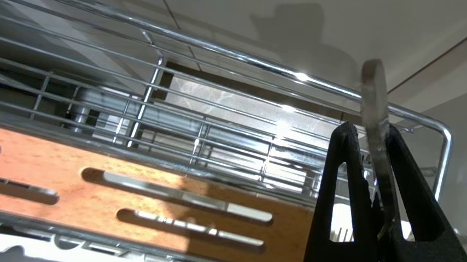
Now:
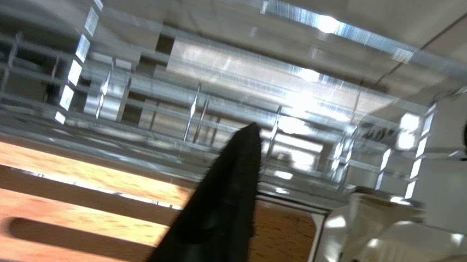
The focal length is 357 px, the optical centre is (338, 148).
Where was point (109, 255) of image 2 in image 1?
[183, 236]
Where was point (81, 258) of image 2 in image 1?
[165, 238]
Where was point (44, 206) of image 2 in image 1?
[141, 203]
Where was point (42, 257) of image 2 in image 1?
[140, 237]
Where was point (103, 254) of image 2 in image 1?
[179, 236]
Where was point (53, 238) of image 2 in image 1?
[147, 224]
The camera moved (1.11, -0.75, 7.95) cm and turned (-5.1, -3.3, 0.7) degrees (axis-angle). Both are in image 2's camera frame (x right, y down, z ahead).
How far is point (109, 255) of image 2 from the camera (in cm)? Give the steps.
In image 1: (183, 236)
Lens distortion: small
Corrected for the turn = (183, 236) rotated by (5.1, 3.3, -0.7) degrees = (210, 203)
Shift in x = 210 - 109 = 101 px
Pixels from centre = 210 - 338 = -128 px
Depth = (focal length × move right - pixels from centre × move ahead) / shift = (357 × 1.11 - (-128) × 7.95) / 101 = (396.27 - (-1017.6)) / 101 = 1413.87 / 101 = 14.0 cm
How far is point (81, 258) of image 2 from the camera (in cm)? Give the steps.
In image 1: (165, 238)
Lens distortion: small
Corrected for the turn = (165, 238) rotated by (5.1, 3.3, -0.7) degrees = (193, 205)
Shift in x = 193 - 81 = 112 px
Pixels from centre = 193 - 338 = -145 px
Depth = (focal length × move right - pixels from centre × move ahead) / shift = (357 × 1.11 - (-145) × 7.95) / 112 = (396.27 - (-1152.75)) / 112 = 1549.02 / 112 = 13.8 cm
